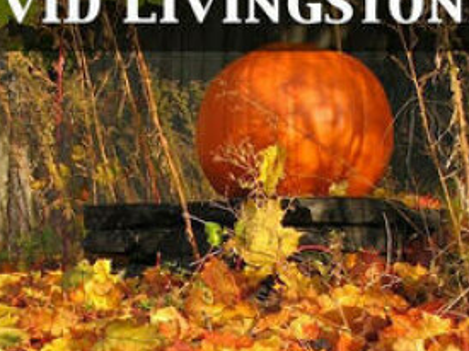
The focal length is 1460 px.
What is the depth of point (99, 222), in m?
2.451
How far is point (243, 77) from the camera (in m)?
2.375
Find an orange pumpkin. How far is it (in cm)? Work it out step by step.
Position in the image: (295, 121)
Edges: (198, 120), (391, 125)
Apparent span = √((391 - 198)² + (125 - 120)²) = 193 px
True span ≈ 31.3 cm
Distance from the camera = focal length · true span / apparent span = 1460 · 31.3 / 193 = 236.8 cm
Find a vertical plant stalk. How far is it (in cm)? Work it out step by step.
Position in the image: (166, 145)
Edges: (133, 33), (198, 258)
Apparent span = √((198 - 133)² + (258 - 33)²) = 234 px
True span ≈ 33.7 cm
Distance from the camera = focal length · true span / apparent span = 1460 · 33.7 / 234 = 210.3 cm
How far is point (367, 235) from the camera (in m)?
2.264
